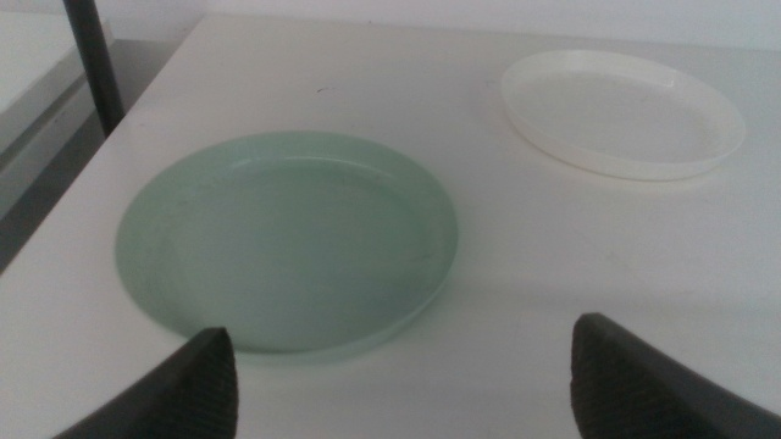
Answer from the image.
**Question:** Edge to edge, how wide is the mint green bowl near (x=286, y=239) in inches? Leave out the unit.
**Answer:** 7.3

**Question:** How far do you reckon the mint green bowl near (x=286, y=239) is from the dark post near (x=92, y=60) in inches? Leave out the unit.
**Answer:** 7.8

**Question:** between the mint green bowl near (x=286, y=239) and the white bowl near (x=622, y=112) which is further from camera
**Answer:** white bowl

